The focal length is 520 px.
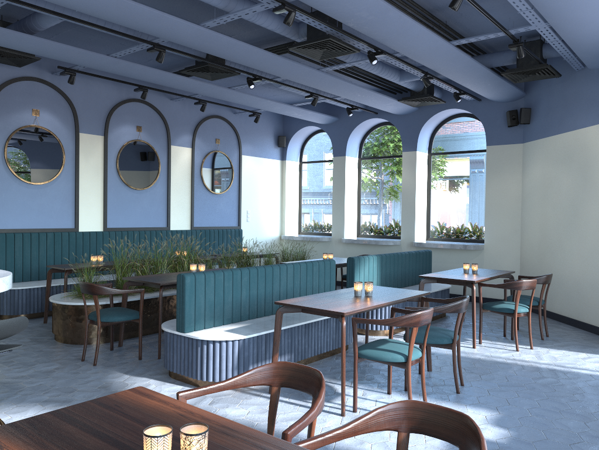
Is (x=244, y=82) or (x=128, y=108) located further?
(x=244, y=82)

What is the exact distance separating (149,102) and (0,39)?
10.5 ft

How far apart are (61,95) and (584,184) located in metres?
7.56

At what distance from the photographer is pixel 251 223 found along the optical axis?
434 inches

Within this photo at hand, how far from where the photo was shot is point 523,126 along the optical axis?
8.46 meters

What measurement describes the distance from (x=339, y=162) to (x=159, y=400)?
9103mm

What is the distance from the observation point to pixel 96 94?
8.24m

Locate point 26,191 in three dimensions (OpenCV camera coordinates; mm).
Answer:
(-3918, -483, 7448)

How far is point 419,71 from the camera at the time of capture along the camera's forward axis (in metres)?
7.11

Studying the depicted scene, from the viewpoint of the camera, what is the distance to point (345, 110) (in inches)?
420

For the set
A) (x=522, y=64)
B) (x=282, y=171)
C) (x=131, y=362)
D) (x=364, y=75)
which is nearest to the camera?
(x=131, y=362)

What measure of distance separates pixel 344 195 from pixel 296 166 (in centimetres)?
180

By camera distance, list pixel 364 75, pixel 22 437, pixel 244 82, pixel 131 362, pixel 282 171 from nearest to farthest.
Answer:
pixel 22 437 → pixel 131 362 → pixel 364 75 → pixel 244 82 → pixel 282 171

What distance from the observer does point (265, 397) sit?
4.16 meters

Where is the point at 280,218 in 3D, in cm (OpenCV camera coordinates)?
(-43, -15, 1174)

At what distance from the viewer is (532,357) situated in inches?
215

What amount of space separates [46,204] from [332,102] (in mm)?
5141

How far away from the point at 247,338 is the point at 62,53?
14.5ft

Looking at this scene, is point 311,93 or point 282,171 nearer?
point 311,93

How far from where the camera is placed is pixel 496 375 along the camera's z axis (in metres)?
4.84

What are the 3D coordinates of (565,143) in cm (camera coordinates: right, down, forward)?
(376, -115, 733)

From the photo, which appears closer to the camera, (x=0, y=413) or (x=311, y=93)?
(x=0, y=413)

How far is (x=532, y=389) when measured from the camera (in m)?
4.44
